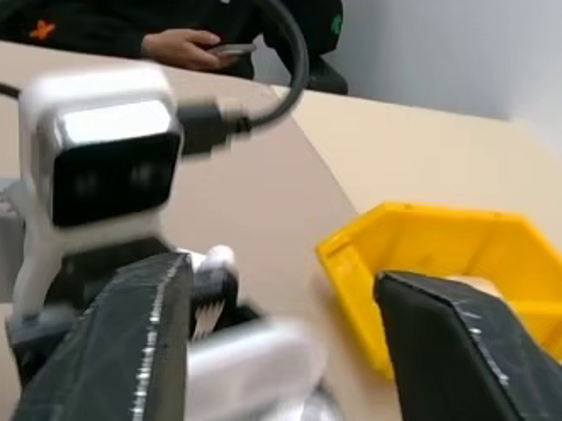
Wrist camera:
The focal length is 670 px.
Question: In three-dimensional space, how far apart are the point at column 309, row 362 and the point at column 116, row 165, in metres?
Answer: I'd say 0.086 m.

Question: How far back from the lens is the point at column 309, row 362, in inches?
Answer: Approximately 8.2 in.

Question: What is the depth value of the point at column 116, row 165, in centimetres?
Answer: Estimated at 20.7 cm.

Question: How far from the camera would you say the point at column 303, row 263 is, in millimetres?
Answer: Roughly 522 mm from the viewpoint.

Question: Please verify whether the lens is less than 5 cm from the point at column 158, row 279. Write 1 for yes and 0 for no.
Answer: 0

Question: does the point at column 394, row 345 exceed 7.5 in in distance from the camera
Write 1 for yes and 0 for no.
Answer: 0

